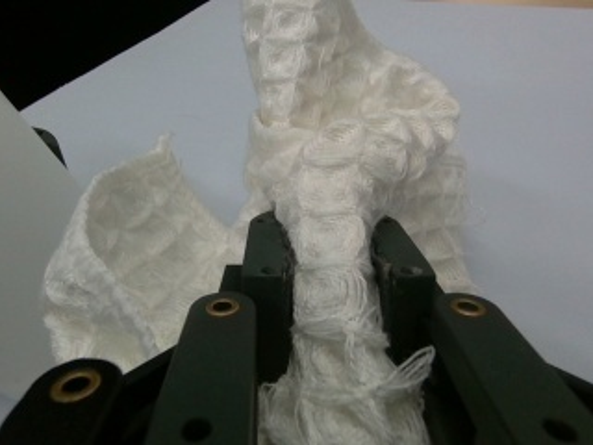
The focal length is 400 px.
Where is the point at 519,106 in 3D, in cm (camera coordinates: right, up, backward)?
(13.9, 7.2, -25.2)

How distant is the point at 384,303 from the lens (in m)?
0.081

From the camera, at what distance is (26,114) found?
16.65 inches

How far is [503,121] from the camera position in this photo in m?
0.246

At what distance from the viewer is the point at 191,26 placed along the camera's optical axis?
1.586 ft

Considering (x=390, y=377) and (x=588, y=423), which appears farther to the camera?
(x=390, y=377)

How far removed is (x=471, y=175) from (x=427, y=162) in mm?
122

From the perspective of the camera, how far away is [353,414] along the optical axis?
7.2cm

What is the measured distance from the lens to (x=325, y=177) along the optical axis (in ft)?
0.308

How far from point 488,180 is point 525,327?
86 mm

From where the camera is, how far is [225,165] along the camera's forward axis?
0.917 feet

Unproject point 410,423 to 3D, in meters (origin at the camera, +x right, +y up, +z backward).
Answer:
(0.020, -0.036, -0.072)

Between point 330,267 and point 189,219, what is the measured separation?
107mm

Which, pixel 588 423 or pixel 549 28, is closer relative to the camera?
pixel 588 423

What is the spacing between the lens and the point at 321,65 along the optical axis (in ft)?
0.424

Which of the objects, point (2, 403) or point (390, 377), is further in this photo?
point (2, 403)

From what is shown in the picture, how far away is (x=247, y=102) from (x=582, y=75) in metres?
0.235

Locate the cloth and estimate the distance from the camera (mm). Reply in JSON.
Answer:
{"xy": [351, 130], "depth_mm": 104}
